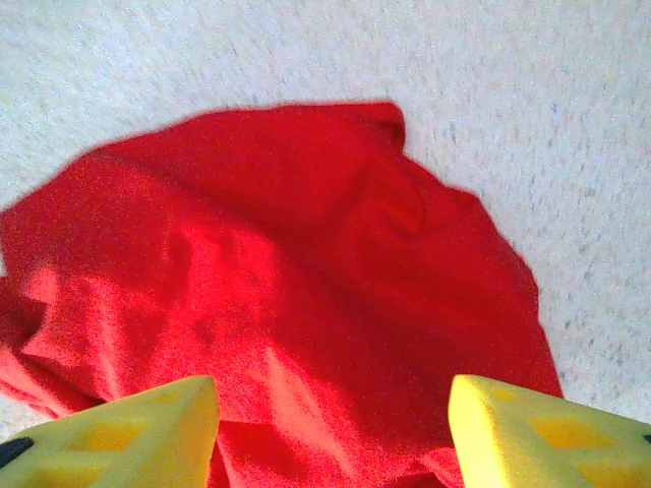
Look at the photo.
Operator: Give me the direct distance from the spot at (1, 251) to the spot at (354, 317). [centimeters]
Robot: Around 24.1 cm.
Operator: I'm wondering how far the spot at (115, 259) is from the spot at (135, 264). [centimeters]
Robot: Around 1.3 cm.
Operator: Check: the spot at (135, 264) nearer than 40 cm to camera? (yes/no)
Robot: Yes.
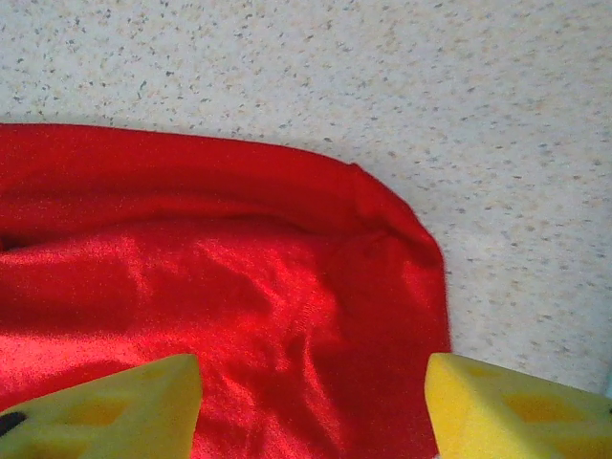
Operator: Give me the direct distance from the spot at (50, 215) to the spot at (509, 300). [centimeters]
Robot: Around 27.6 cm.
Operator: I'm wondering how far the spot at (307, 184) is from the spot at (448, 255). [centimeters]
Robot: Around 9.3 cm.
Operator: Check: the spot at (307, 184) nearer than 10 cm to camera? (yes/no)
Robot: No.
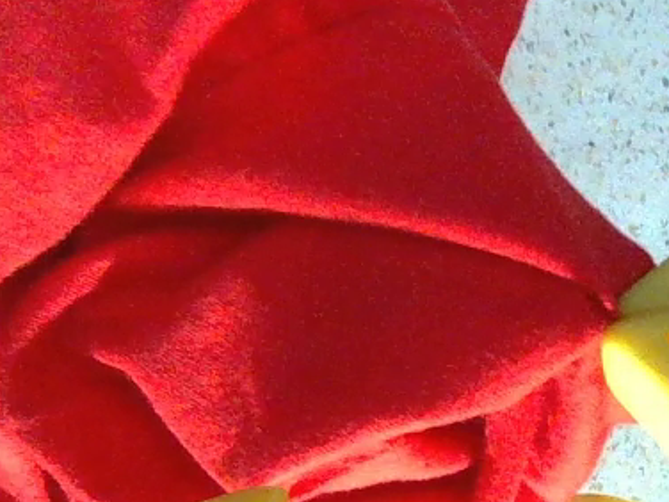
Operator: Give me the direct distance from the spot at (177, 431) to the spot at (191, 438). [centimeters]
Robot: Around 0.3 cm.
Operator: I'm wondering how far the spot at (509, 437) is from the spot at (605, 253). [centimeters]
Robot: Around 4.0 cm.
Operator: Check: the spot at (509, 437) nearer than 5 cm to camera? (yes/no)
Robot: No.
